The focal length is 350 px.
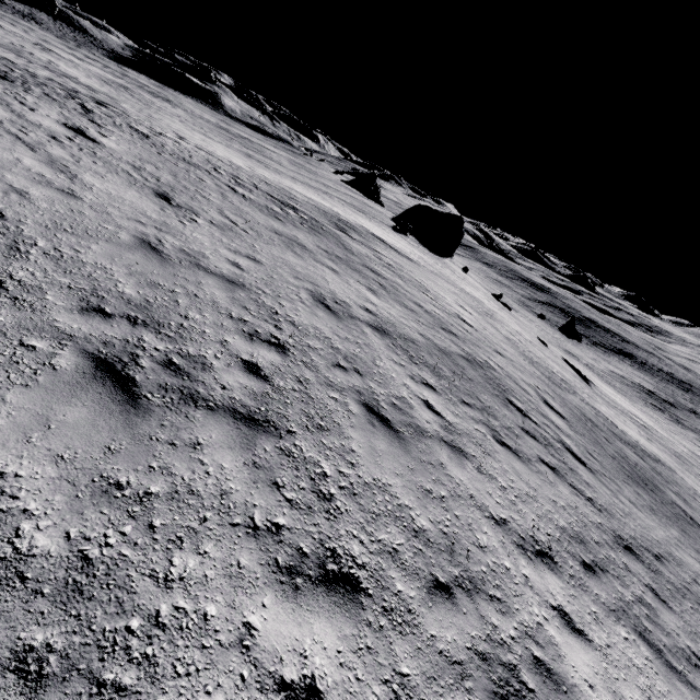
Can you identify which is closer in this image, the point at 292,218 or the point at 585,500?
the point at 585,500

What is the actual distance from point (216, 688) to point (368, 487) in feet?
8.88

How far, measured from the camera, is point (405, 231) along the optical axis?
1748 inches

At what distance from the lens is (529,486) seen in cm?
759

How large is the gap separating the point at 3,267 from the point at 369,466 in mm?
5874

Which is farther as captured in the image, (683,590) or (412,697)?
(683,590)

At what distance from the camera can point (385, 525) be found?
4.48m

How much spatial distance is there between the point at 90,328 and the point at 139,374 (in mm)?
1030

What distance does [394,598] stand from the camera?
3.75 m

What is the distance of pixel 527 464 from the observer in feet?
27.9

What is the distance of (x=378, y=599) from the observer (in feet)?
12.0

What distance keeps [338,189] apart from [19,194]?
185ft

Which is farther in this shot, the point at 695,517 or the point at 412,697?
the point at 695,517

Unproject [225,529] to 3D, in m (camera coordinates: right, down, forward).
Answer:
(-1.22, 1.77, 3.45)

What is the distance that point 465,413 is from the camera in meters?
8.77

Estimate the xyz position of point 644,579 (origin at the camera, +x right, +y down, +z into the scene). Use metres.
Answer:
(6.23, 4.85, 7.40)

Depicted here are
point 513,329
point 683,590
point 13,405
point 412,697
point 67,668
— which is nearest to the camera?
point 67,668

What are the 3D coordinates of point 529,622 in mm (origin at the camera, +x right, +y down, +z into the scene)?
(2265, 3435, 4406)

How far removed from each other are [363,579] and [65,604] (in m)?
2.60

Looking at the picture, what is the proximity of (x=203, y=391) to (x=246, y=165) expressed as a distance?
2693cm

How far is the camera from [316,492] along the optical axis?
436 centimetres

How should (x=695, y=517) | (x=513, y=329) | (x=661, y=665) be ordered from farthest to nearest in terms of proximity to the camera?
(x=513, y=329) → (x=695, y=517) → (x=661, y=665)

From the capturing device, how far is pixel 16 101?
11383 mm
